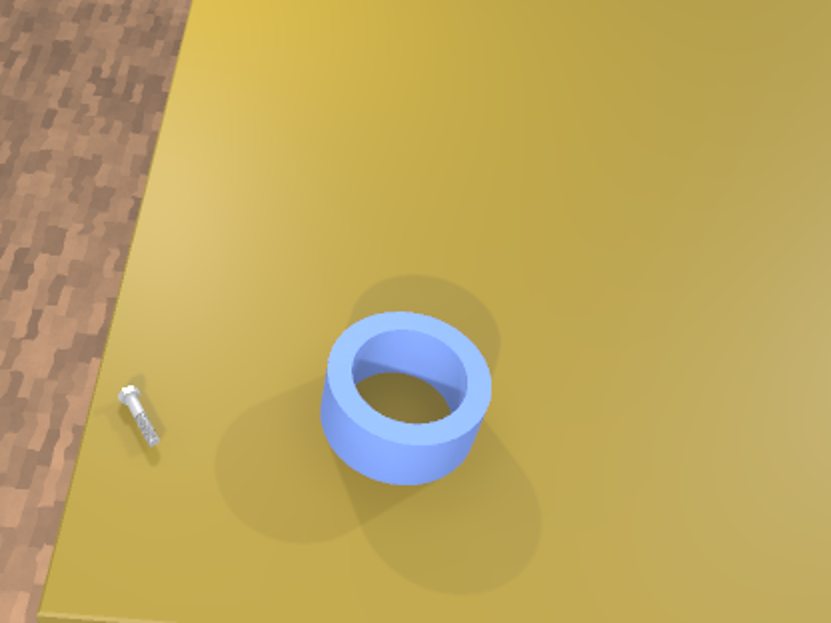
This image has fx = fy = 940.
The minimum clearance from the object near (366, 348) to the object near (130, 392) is 10.8 cm.
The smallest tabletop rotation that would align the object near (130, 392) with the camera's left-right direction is 56°.
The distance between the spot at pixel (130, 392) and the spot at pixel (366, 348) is 15.9 cm.
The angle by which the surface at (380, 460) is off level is 90°.
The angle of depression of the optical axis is 48°.
